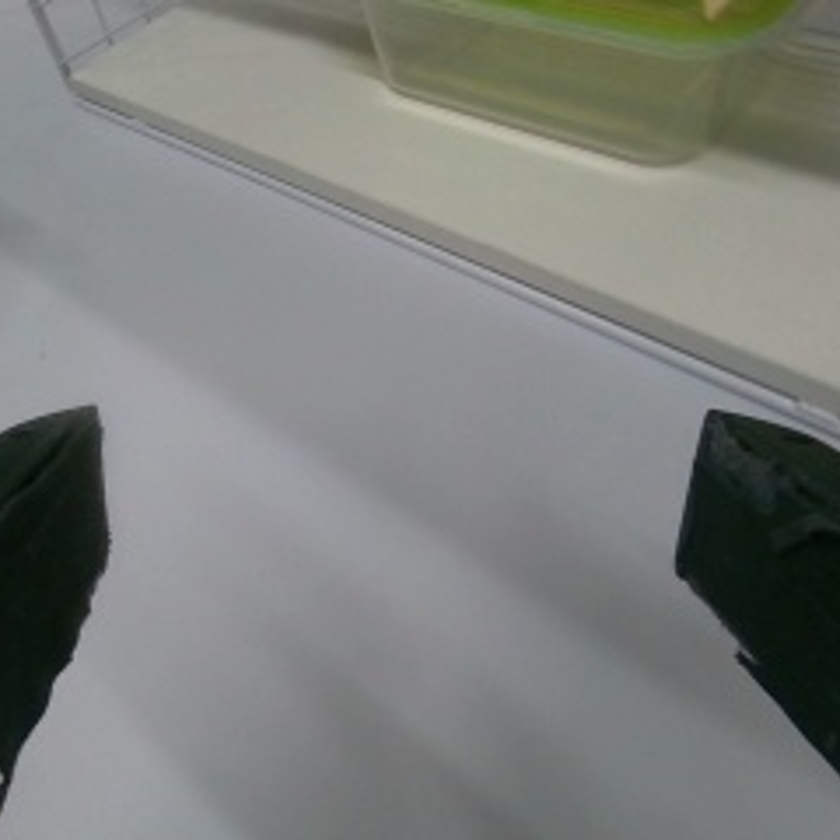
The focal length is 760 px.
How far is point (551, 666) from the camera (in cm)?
16.9
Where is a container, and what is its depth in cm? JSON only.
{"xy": [621, 78], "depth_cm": 23.1}
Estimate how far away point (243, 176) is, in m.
0.304
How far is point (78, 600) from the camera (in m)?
0.083
